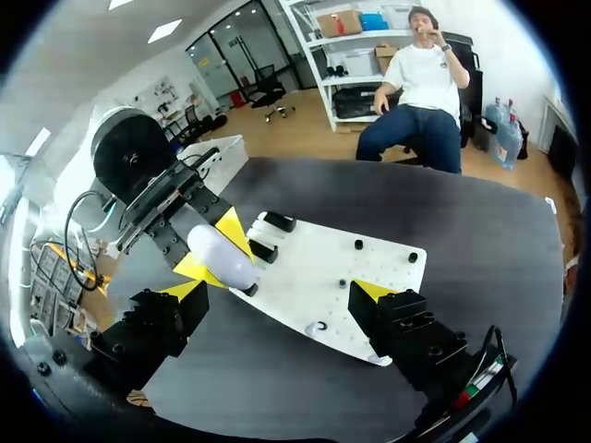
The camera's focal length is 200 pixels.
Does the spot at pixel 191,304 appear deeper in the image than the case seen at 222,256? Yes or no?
no
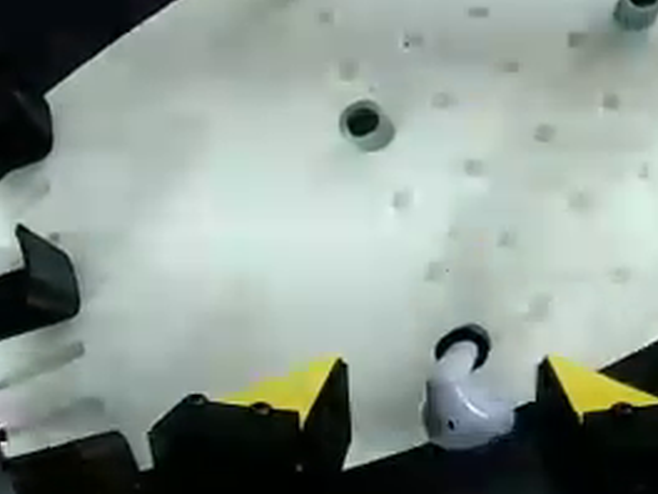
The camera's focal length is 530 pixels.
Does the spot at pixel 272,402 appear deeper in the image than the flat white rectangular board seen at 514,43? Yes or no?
no
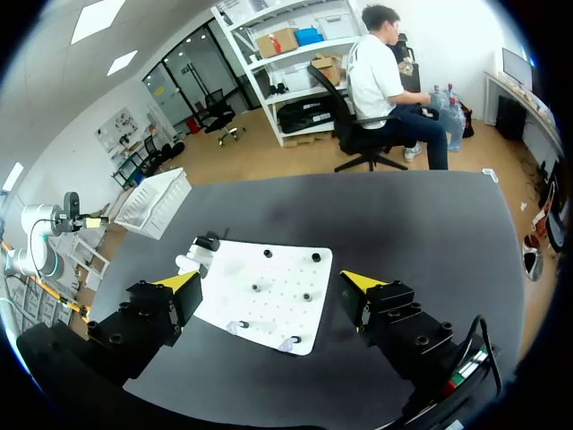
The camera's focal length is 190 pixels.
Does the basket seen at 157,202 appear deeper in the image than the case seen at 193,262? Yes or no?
yes
